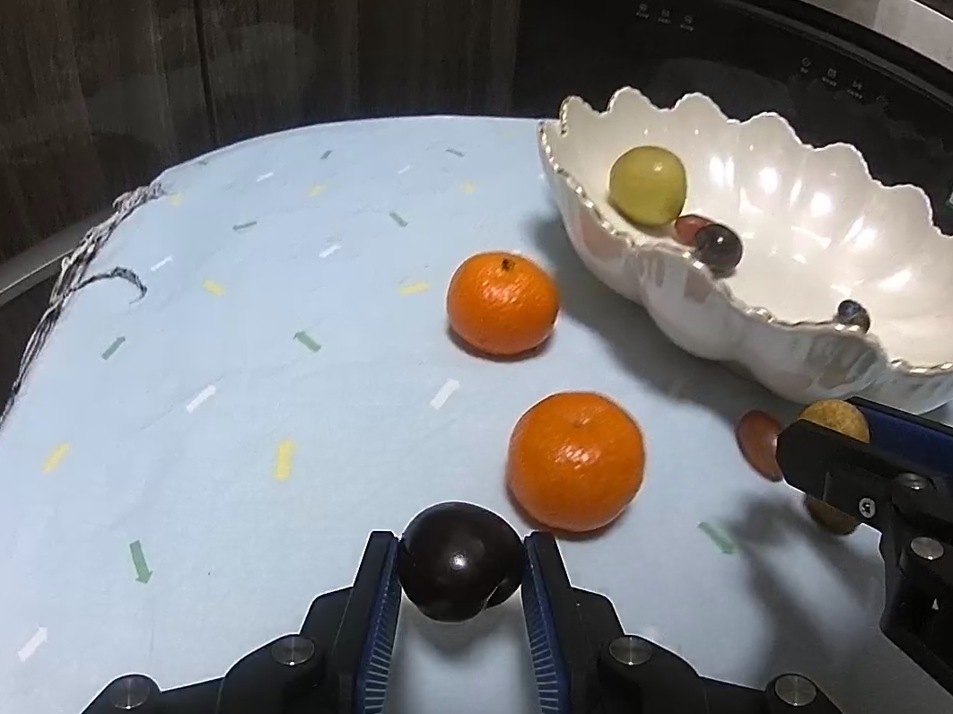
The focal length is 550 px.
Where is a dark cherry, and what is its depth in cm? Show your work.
Position in the image: (464, 560)
Edges: (432, 507), (484, 608)
Apparent size = √((484 − 432)² + (608 − 507)²) = 114 px
Actual size ≈ 2.4 cm
Distance = focal length × actual size ÷ apparent size = 550 × 2.4 ÷ 114 = 11.6 cm
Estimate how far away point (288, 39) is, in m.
0.444
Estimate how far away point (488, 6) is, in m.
0.578
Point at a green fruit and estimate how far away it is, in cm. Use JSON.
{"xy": [648, 176], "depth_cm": 27.2}
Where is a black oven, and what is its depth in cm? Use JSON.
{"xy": [798, 38], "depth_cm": 36.1}
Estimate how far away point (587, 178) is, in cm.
28.9
